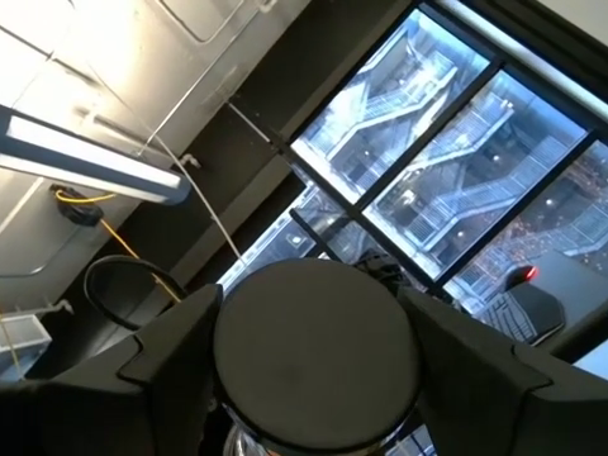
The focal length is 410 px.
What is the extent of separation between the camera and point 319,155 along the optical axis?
3.220 m

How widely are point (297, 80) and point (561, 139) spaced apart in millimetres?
1917

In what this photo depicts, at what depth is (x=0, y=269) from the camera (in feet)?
7.929

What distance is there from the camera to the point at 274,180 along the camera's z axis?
312.0cm

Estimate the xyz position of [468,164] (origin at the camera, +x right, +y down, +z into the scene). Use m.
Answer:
(1.187, -0.467, 3.100)

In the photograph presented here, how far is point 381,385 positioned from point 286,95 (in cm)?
308.0

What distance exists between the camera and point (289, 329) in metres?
0.089

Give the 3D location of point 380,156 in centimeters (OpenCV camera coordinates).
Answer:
(56.9, -54.1, 316.7)

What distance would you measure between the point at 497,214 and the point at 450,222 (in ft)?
1.064

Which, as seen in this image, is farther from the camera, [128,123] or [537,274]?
[128,123]

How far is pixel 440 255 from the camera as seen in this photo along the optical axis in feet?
10.201

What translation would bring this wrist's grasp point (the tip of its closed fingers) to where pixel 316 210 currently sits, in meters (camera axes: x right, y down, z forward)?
(0.082, -0.151, 3.076)

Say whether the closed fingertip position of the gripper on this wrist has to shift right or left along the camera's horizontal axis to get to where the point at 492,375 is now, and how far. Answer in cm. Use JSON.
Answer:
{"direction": "right", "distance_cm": 2.9}

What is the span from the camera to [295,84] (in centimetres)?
299.2

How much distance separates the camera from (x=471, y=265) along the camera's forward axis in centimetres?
307.1

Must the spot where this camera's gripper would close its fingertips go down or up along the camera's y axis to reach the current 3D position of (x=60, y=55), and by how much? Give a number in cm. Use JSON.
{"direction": "up", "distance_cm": 78.5}

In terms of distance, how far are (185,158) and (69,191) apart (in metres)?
0.865

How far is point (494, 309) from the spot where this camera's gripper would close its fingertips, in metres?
1.172

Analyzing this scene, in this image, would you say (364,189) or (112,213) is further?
(364,189)

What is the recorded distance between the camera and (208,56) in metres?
2.452

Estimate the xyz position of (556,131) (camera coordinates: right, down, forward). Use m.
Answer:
(1.774, -0.684, 3.041)

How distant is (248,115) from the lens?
9.874 feet

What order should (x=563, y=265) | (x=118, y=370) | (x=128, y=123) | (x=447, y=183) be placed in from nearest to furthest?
(x=118, y=370) → (x=563, y=265) → (x=128, y=123) → (x=447, y=183)

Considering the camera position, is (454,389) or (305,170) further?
(305,170)

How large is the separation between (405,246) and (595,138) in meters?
1.480

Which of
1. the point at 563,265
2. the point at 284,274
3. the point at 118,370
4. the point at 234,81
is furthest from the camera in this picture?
the point at 234,81

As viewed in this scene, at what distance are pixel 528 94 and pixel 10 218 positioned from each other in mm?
3522
